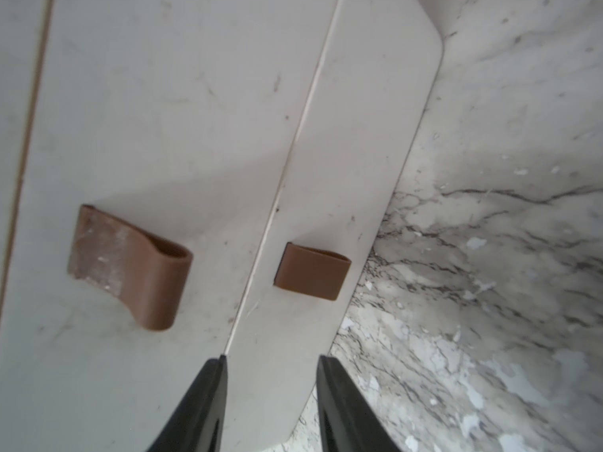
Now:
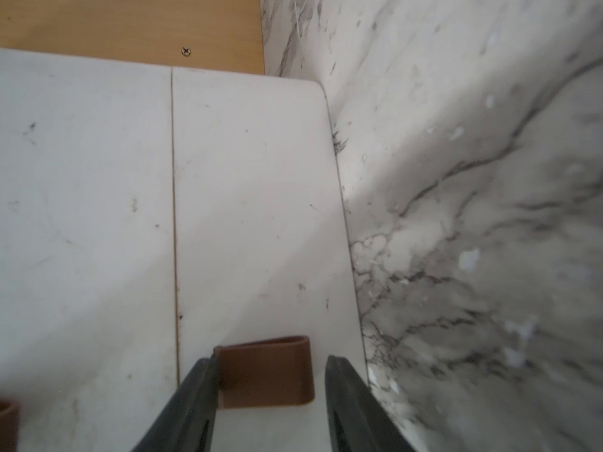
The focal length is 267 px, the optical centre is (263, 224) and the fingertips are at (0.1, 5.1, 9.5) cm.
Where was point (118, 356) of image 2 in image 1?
[222, 224]
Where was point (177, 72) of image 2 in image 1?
out of view
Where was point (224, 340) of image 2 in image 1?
[295, 239]
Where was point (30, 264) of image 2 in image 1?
[169, 98]
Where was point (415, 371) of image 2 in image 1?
[393, 282]
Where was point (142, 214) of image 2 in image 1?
[279, 98]
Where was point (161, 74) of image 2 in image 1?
out of view
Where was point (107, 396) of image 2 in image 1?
[205, 251]
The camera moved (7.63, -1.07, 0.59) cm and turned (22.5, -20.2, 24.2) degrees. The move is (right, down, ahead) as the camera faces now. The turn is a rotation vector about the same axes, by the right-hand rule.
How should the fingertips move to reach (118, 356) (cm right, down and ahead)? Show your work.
Same point in image 1: (222, 224)
Lens distortion: small
Corrected for the turn = (222, 224) rotated by (-22.5, 20.2, -24.2) degrees = (344, 331)
Parallax in x = 344 - 118 = 226 px
Pixels from centre = 344 - 263 = 81 px
Depth = (focal length * move right - pixels from centre * move ahead) / parallax = (267 * 7.63 - 81 * 0.59) / 226 = (2037.21 - 47.79) / 226 = 1989.42 / 226 = 8.8 cm
Right of the camera: about -4.8 cm
Down from the camera: about 4.1 cm
Offset = (right, down, depth) - fingertips = (-4.8, 4.1, 8.8) - (0.1, 5.1, 9.5) = (-4.9, -1.0, -0.7) cm
Is that point where the fingertips would close? maybe
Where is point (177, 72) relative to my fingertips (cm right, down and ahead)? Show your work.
Same point in image 1: out of view, so can't triangulate
Depth by eye: about 11.8 cm
Right of the camera: about -3.8 cm
Down from the camera: about -6.3 cm
Offset = (right, down, depth) - fingertips = (-3.8, -6.3, 11.8) - (0.1, 5.1, 9.5) = (-3.9, -11.4, 2.3) cm
Is that point where the fingertips would close? no
